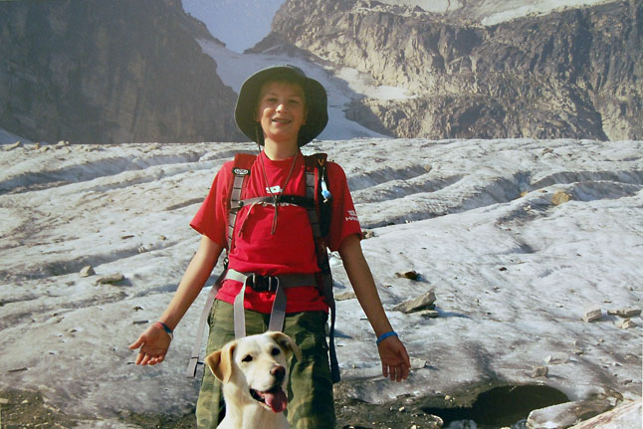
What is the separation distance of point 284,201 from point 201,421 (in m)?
1.11

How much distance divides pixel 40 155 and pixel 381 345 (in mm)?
23648

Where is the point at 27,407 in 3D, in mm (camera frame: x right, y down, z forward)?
(-2386, 1567, 4223)

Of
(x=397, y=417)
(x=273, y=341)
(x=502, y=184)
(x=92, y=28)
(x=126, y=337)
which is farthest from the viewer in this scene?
(x=92, y=28)

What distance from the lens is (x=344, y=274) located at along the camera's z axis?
9.13 meters

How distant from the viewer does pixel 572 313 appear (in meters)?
7.94

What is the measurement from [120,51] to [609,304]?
76740mm

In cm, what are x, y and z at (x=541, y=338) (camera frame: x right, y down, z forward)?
(277, 156, 653)

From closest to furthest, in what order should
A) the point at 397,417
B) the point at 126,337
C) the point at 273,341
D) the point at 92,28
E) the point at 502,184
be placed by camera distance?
the point at 273,341
the point at 397,417
the point at 126,337
the point at 502,184
the point at 92,28

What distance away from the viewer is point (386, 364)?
271cm

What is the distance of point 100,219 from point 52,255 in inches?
171

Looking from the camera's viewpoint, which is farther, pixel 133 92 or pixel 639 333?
pixel 133 92

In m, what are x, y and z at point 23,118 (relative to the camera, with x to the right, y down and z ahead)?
(-35.67, -11.43, 62.28)

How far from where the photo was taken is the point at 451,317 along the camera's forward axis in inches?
288

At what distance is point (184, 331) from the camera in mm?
6191

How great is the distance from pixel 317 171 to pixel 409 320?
15.6 feet

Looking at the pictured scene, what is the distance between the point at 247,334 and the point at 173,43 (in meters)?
84.9

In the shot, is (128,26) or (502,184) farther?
(128,26)

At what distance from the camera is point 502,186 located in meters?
20.7

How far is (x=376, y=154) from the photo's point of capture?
25562mm

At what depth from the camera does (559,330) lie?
6.89m

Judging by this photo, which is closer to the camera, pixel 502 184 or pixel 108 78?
pixel 502 184

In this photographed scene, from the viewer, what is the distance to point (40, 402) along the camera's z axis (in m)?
4.32
